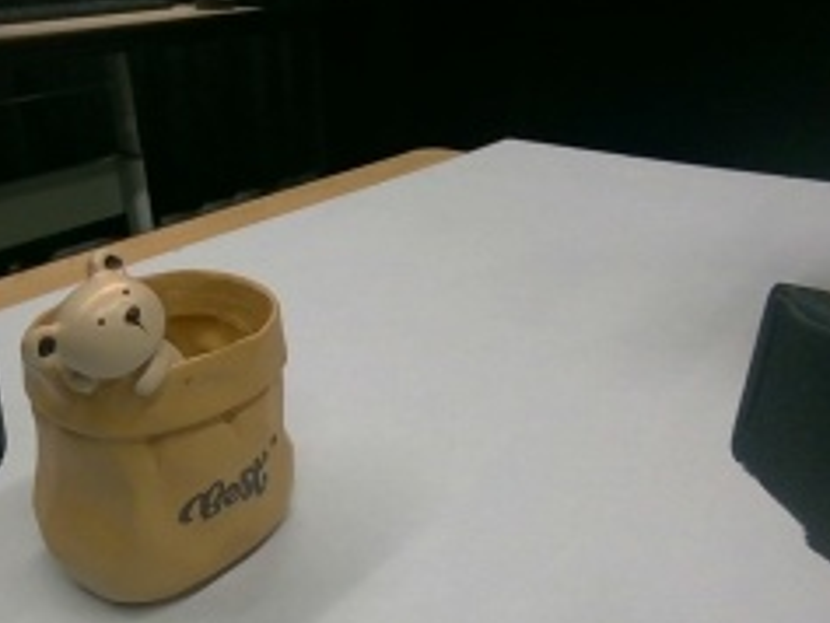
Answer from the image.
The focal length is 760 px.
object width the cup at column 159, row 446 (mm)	72
